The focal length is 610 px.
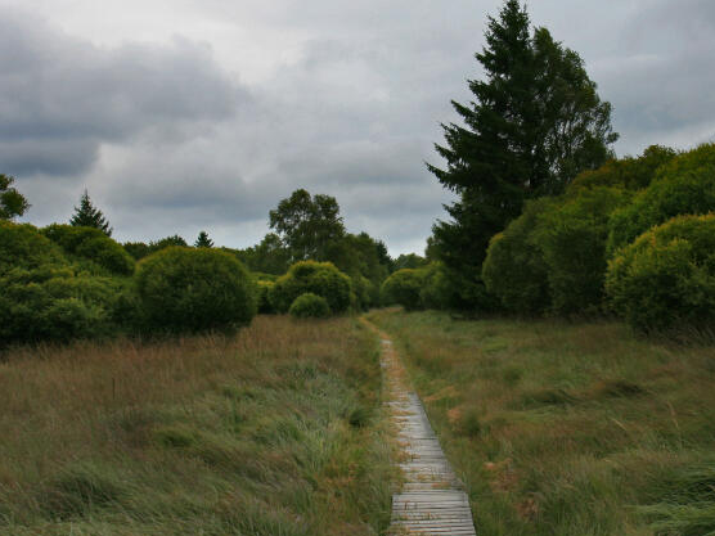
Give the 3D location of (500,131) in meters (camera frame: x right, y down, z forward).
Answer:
(7.65, -7.17, 30.93)

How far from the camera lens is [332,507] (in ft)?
16.0

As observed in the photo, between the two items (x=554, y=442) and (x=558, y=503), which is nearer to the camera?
(x=558, y=503)

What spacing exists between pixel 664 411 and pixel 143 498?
16.0 ft

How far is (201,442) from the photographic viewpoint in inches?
239

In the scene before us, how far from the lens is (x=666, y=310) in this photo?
11224mm

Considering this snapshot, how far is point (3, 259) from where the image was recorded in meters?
14.8

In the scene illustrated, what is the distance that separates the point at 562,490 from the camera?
189 inches

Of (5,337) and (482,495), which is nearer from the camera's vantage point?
(482,495)

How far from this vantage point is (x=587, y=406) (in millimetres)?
7217

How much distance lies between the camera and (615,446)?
17.9 feet

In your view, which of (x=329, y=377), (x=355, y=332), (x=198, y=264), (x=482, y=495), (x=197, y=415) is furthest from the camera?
(x=355, y=332)

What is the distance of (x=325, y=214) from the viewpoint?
225 feet

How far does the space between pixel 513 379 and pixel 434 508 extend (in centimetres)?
564

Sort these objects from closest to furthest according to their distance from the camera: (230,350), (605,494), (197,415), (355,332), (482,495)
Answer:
(605,494)
(482,495)
(197,415)
(230,350)
(355,332)

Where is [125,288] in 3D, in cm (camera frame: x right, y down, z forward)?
(-586, 53, 1713)

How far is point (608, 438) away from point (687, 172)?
12.2 metres

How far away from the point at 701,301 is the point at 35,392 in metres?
10.8

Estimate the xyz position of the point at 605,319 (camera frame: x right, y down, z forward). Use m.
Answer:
(7.35, 1.53, 16.92)

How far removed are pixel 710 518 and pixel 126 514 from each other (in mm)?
3877

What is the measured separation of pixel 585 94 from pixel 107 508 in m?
31.8

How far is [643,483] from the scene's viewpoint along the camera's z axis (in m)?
4.44

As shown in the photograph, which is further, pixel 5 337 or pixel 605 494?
pixel 5 337
